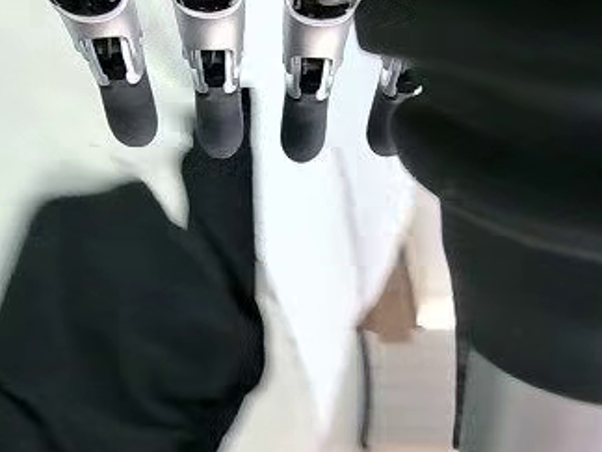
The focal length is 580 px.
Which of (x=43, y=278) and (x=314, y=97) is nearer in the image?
(x=314, y=97)

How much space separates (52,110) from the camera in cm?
39.2

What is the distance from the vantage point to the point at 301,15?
0.459 ft

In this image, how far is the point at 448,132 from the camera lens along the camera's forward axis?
0.217ft

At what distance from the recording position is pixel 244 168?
2.121ft

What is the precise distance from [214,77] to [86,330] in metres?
0.31

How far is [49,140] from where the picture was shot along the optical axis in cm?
39.0

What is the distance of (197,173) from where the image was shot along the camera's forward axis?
570 mm

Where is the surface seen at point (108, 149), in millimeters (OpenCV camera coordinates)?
(-150, -59, 446)

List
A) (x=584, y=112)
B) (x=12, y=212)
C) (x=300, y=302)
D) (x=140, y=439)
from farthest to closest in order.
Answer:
(x=300, y=302), (x=140, y=439), (x=12, y=212), (x=584, y=112)

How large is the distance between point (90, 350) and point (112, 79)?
0.31m

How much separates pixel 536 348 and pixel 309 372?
2.675 feet

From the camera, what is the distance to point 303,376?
83.7 cm

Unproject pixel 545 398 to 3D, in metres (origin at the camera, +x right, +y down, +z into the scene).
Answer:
(0.028, 0.020, 0.068)

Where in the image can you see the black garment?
[110,385]

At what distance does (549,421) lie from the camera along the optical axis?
2.70 inches

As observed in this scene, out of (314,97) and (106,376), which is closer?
(314,97)
